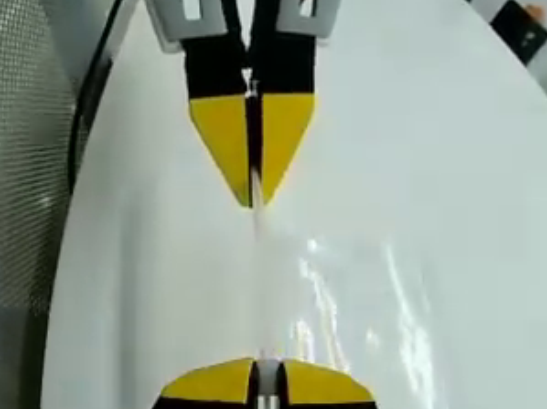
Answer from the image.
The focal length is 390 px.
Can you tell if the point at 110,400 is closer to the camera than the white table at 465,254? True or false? True.
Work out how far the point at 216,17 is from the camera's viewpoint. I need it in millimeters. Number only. 127
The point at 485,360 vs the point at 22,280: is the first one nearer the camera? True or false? False.
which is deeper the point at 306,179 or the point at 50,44 point at 306,179
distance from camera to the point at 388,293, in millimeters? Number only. 267
